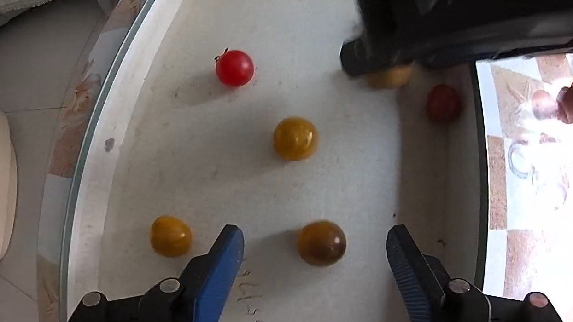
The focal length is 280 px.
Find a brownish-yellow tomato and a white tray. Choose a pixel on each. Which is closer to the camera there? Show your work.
Brownish-yellow tomato: at (322, 242), depth ≈ 12.1 cm
White tray: at (160, 25), depth ≈ 16.4 cm
Depths: 12.1 < 16.4
Closer to the camera: brownish-yellow tomato
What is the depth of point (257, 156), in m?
0.149
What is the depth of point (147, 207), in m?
0.138
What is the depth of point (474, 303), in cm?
6.3
